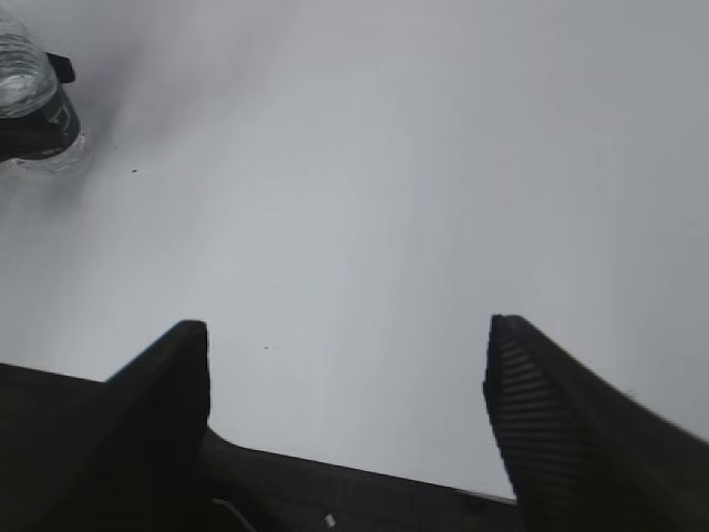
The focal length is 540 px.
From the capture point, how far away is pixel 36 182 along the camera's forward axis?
1.407 ft

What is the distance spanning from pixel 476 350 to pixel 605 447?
1.099 feet

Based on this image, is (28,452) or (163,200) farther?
(163,200)

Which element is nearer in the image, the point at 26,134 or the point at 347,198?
the point at 26,134

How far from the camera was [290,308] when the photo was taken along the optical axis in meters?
0.40

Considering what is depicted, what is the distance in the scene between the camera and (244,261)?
0.41 m

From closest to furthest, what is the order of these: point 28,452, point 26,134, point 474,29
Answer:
point 28,452 < point 26,134 < point 474,29

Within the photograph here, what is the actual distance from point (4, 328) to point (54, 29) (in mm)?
270

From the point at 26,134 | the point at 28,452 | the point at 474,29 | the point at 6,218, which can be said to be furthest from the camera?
the point at 474,29

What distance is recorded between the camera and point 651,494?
0.06 meters

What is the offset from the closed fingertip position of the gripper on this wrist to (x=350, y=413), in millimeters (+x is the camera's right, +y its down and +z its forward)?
(-3, 91, 257)

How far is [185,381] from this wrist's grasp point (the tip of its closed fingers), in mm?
36

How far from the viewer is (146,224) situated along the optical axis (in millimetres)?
421

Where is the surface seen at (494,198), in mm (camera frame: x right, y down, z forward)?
(113, -39, 448)

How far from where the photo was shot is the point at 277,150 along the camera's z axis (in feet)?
1.49

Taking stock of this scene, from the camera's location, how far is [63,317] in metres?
0.39

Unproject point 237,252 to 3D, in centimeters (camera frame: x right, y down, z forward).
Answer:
(-9.2, 0.5, 41.8)

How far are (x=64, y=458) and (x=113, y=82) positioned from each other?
0.46m

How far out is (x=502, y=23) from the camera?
0.52 metres

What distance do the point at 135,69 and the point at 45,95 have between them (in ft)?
0.41

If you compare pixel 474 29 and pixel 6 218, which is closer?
pixel 6 218

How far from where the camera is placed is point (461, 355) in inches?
15.64

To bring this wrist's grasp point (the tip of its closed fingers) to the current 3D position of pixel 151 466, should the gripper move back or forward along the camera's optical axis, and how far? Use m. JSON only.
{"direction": "back", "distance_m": 0.032}

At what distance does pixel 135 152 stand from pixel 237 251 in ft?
0.40

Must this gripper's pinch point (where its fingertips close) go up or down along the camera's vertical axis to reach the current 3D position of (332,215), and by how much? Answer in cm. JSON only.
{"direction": "up", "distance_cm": 5.0}

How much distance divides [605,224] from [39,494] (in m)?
0.45

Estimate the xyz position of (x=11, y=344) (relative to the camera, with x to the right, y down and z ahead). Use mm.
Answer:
(-241, 69, 382)
